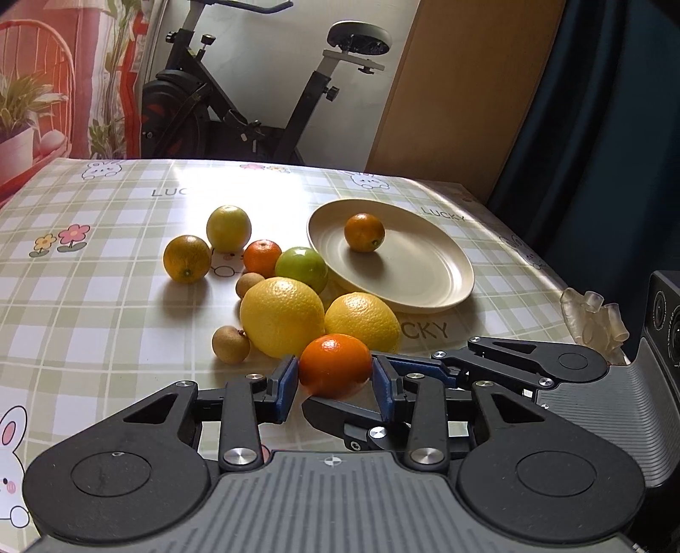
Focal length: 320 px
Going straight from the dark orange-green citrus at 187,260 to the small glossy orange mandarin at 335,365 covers 6.3 in.
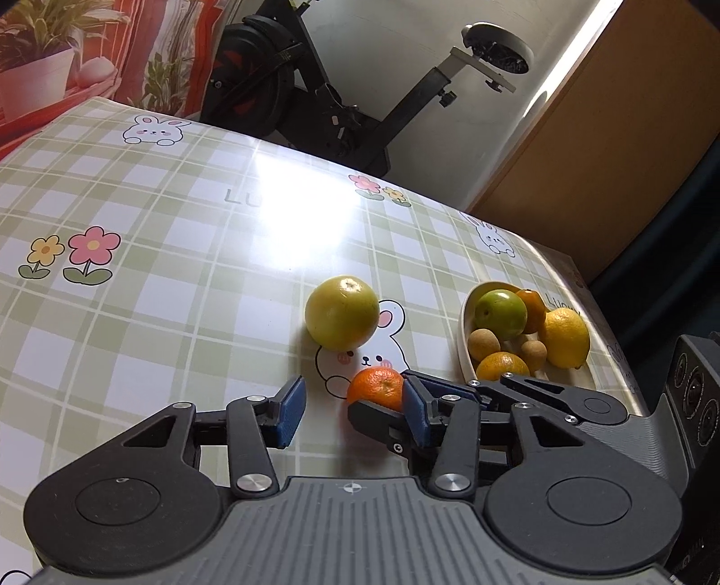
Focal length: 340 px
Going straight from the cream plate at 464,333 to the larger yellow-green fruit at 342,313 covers 3.9 in.
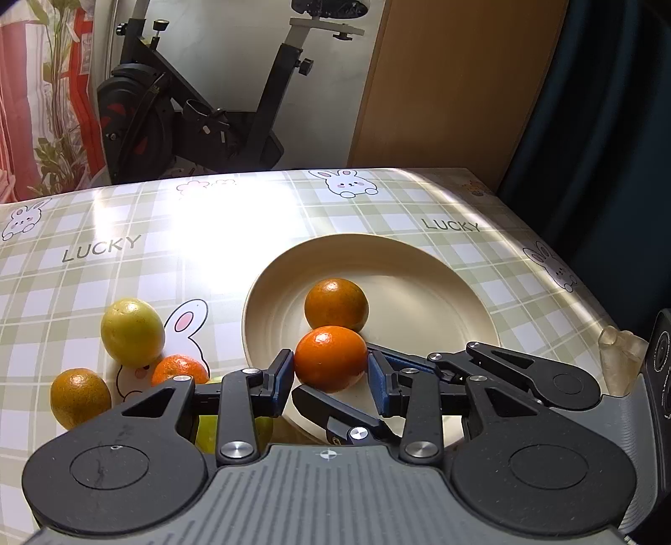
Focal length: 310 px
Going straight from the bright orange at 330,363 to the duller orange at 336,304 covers 2.6 in.
